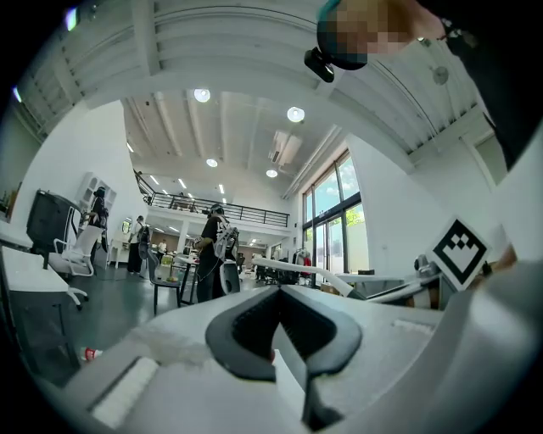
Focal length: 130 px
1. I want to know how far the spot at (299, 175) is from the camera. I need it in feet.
The depth is 17.1 feet.
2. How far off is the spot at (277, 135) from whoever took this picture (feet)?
12.9 feet from the camera.
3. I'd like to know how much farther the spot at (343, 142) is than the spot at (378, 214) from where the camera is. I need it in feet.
Depth difference is 3.9 feet.
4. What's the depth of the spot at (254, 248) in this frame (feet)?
I'd estimate 25.1 feet.
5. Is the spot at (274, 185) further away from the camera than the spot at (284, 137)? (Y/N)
Y.
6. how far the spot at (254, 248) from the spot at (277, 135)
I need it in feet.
~20.2 feet
